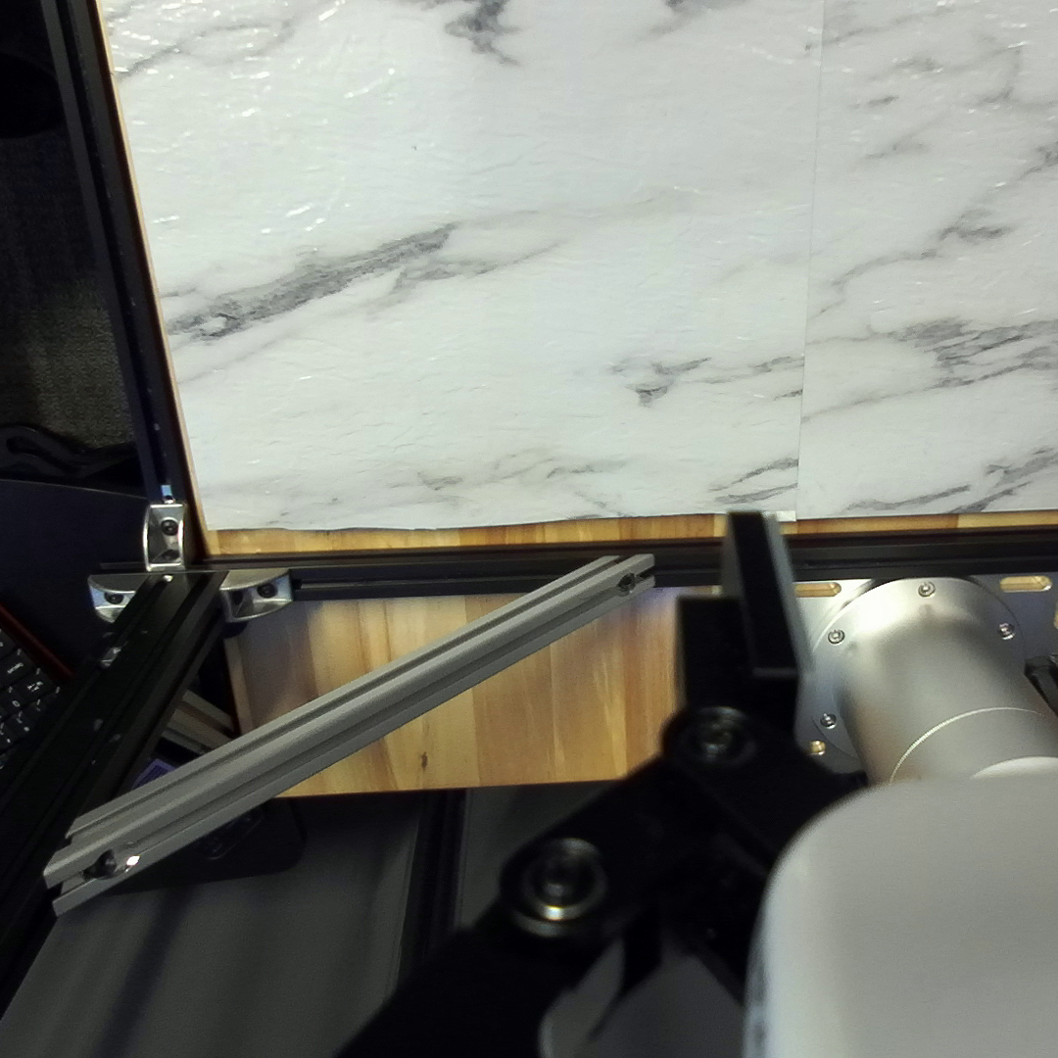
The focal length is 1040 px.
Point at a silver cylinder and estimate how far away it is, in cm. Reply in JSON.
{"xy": [922, 681], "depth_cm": 49.2}
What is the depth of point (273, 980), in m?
0.917
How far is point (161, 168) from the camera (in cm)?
45.7
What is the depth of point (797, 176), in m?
0.479
